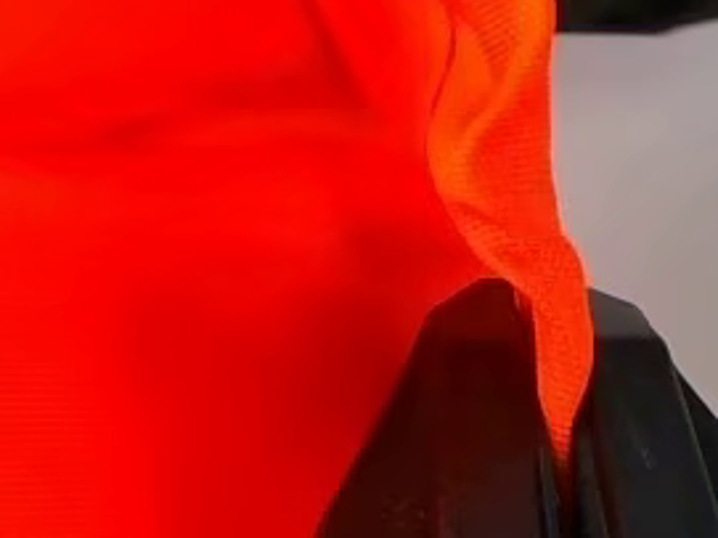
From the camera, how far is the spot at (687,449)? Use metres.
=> 0.066 metres
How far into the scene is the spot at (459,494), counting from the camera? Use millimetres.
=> 65 millimetres
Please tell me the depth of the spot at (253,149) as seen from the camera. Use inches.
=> 4.0 inches
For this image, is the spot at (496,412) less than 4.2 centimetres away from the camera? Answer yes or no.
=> no
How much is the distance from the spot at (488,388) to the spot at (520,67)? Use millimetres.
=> 21 millimetres
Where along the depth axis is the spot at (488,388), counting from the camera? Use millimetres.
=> 71 millimetres
